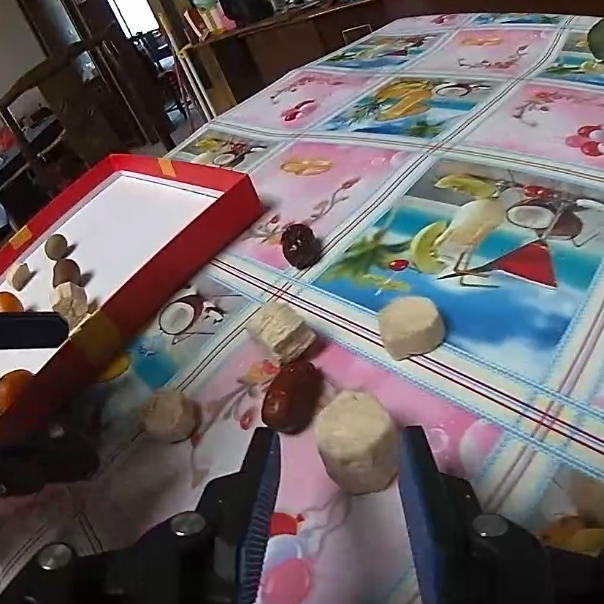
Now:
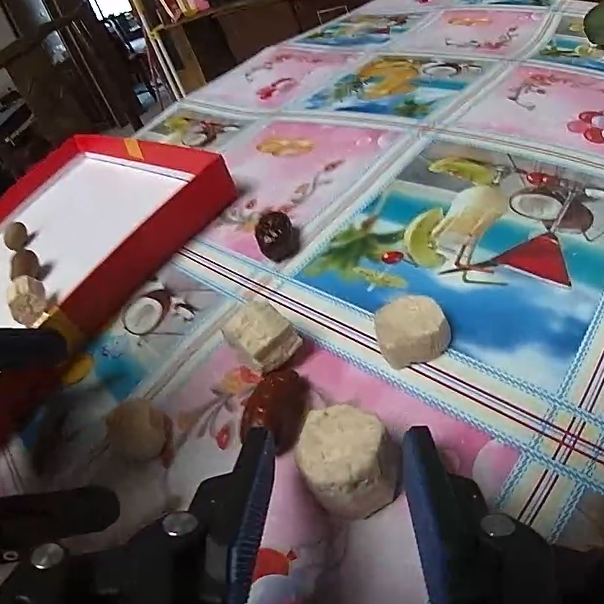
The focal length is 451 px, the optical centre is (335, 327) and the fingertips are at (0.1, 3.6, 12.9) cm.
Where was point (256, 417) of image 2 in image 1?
[274, 402]
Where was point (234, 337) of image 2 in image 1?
[256, 333]
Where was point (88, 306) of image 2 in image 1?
[126, 310]
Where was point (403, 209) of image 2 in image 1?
[410, 222]
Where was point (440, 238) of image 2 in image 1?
[442, 247]
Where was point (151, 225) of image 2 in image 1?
[182, 238]
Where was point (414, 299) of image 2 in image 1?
[413, 300]
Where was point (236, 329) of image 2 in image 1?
[257, 326]
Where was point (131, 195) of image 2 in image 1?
[164, 210]
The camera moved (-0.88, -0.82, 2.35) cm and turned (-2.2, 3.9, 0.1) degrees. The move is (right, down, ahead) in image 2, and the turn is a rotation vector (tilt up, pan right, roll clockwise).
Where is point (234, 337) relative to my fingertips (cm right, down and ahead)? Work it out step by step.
Same point in image 1: (256, 333)
Lens distortion: small
Corrected for the turn = (256, 333) rotated by (2.2, -3.9, -0.1) degrees = (224, 316)
Shift in y = 316 − 337 = -21 px
Pixels from centre = 316 − 327 = -11 px
Depth = (focal length × move down − pixels from centre × move ahead) / shift = (451 × (-0.82) − (-11) × 2.35) / (-21) = (-369.82 − (-25.85)) / (-21) = -343.97 / (-21) = 16.4 cm
Right of the camera = (x − centre x) × depth / focal length = (234 − 335) × 16.4 / 451 = -3.7 cm
Down from the camera = (y − centre y) × depth / focal length = (337 − 327) × 16.4 / 451 = 0.4 cm
From the fingertips = (right, down, depth) − fingertips = (-3.7, 0.4, 16.4) − (0.1, 3.6, 12.9) = (-3.8, -3.2, 3.5) cm
Is that point where the fingertips would close? no
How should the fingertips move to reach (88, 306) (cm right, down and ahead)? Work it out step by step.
Same point in image 1: (126, 310)
Lens distortion: too large to triangulate
Depth ≈ 20.7 cm
Right of the camera ≈ -12.7 cm
Down from the camera ≈ -1.1 cm
From the fingertips = (right, down, depth) − fingertips = (-12.7, -1.1, 20.7) − (0.1, 3.6, 12.9) = (-12.8, -4.7, 7.8) cm
Is that point where the fingertips would close? no
